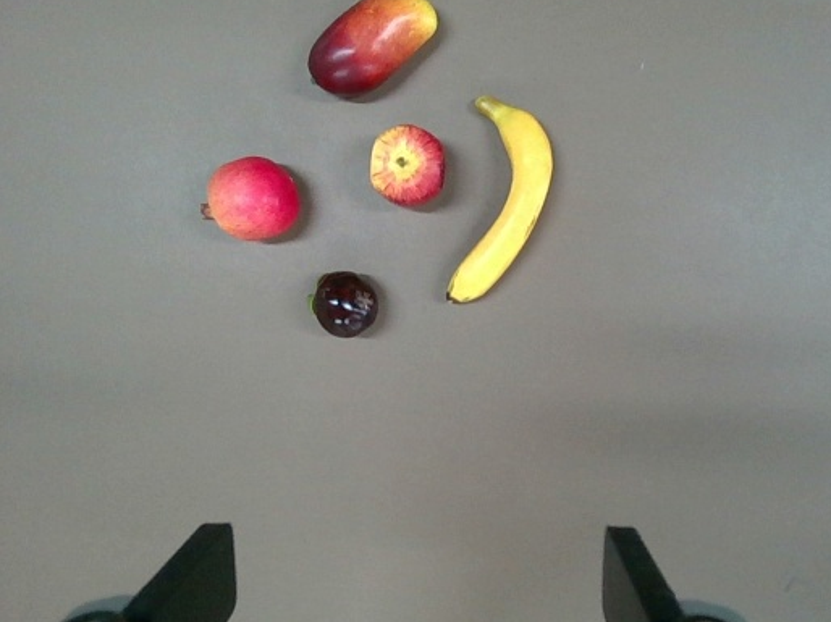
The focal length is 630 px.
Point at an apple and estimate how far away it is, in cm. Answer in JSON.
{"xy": [408, 157], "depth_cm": 53.4}
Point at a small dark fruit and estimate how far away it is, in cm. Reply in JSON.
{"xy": [343, 302], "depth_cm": 56.2}
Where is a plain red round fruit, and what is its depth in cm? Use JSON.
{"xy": [253, 202], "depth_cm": 54.2}
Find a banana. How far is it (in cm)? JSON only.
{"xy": [526, 141], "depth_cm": 55.5}
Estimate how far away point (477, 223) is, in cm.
60.1
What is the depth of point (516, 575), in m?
0.634
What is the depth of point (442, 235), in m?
0.604
